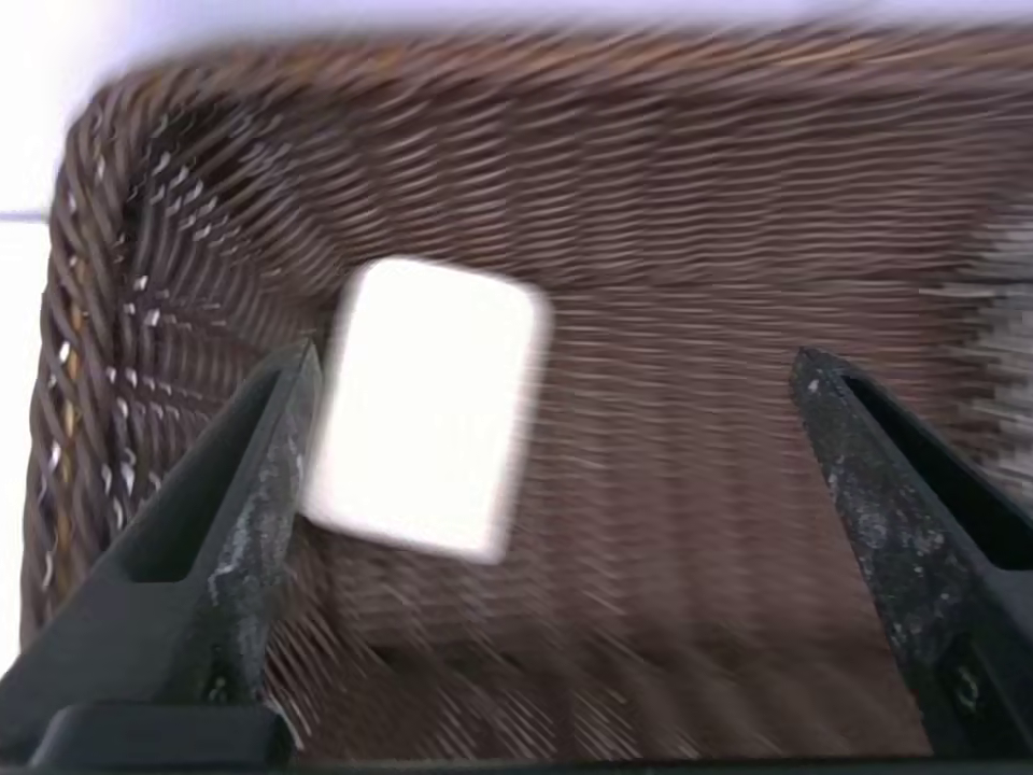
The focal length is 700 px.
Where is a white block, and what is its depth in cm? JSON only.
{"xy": [441, 337], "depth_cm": 26.4}
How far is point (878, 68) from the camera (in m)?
0.178
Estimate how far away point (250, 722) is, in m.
0.061
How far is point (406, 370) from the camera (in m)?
0.261
